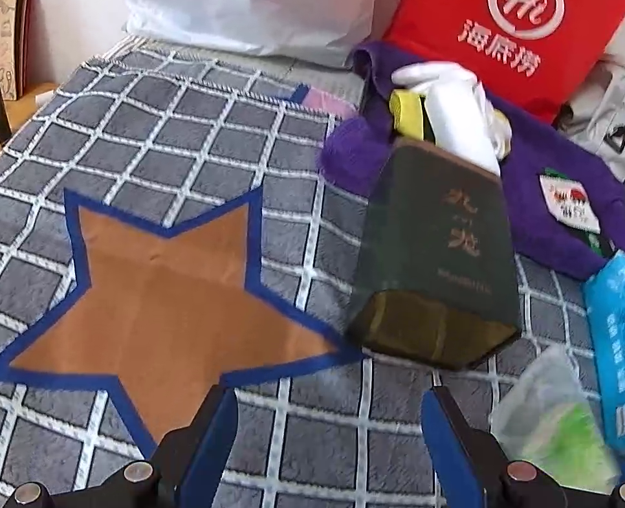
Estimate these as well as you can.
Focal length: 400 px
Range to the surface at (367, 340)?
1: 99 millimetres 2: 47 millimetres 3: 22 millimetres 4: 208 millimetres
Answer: 4
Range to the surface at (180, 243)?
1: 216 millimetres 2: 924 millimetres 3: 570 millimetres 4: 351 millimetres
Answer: 1
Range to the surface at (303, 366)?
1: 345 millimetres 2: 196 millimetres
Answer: 2
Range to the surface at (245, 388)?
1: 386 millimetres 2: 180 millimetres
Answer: 2
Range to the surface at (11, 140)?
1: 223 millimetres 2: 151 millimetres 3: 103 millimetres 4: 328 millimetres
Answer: 1
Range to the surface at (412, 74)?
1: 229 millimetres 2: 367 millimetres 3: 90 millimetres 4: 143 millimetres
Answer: 2
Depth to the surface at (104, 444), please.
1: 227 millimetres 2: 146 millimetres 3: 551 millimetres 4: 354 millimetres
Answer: 2
